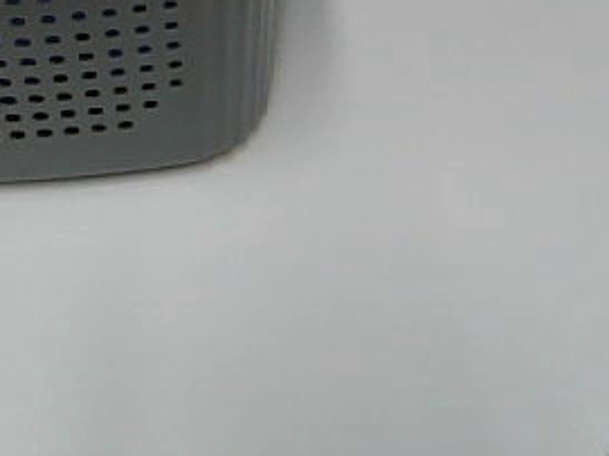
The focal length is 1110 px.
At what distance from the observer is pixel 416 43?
494 millimetres

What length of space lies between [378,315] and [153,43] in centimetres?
12.8

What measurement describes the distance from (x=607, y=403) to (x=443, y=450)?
5.9cm

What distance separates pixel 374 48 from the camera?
49.1 cm

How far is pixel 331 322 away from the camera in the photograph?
410 mm

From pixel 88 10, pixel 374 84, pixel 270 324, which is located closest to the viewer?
pixel 88 10

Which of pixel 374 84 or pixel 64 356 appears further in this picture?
pixel 374 84

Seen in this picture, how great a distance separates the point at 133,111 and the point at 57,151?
3.7cm

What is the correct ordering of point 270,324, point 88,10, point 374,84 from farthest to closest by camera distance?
point 374,84 → point 270,324 → point 88,10

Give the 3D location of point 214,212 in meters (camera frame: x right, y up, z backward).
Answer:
(-0.035, 0.006, -0.437)

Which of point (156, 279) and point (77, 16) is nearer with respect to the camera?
point (77, 16)

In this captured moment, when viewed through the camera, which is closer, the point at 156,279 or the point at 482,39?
the point at 156,279

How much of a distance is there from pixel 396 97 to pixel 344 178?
0.050m

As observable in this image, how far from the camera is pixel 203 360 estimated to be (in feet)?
1.310

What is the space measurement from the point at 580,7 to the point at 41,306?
0.900ft

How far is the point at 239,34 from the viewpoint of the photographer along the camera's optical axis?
0.392 metres

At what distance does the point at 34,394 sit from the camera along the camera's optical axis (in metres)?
0.389

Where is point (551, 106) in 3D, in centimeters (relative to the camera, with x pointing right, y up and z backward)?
(10.2, 5.1, -47.4)

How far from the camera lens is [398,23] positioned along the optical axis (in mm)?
501

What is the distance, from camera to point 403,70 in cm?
48.3

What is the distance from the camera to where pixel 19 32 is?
362mm

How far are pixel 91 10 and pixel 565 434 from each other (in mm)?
210

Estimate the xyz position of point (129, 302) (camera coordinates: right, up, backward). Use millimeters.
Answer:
(-65, -28, -412)
